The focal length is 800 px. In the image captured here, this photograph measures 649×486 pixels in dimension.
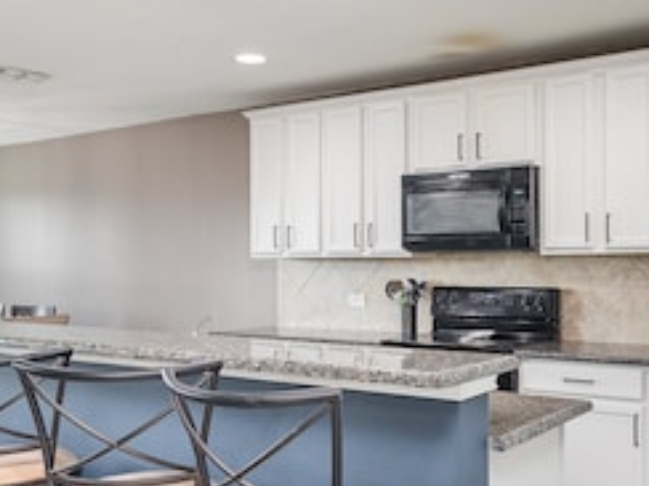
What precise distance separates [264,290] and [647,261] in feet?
8.49

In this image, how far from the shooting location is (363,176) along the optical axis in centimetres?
469

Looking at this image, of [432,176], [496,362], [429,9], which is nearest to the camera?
[496,362]

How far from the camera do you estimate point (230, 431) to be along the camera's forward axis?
83.7 inches

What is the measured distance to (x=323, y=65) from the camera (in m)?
4.53

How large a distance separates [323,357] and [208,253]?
158 inches

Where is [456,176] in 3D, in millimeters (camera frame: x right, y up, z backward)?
(703, 347, -4244)

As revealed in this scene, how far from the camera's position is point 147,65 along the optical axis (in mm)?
4534

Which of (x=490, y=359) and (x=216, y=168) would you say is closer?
(x=490, y=359)

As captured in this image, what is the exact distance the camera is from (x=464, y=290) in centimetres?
454

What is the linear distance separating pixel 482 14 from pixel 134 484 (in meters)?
2.62

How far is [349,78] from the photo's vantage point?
15.9ft

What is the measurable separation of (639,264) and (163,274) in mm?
3542

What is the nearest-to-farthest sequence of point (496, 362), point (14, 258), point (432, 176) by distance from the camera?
1. point (496, 362)
2. point (432, 176)
3. point (14, 258)

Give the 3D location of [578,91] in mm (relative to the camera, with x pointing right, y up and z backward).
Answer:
(1252, 739, -3929)

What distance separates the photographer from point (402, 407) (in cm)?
178

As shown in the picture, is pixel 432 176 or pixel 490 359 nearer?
pixel 490 359

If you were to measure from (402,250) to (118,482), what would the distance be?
280 centimetres

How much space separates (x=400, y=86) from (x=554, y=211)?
55.0 inches

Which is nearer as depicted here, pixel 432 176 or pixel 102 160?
pixel 432 176

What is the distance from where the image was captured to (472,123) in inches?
168

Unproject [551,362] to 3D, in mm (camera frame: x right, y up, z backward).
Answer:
(1051, -554, -3641)

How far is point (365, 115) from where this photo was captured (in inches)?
185
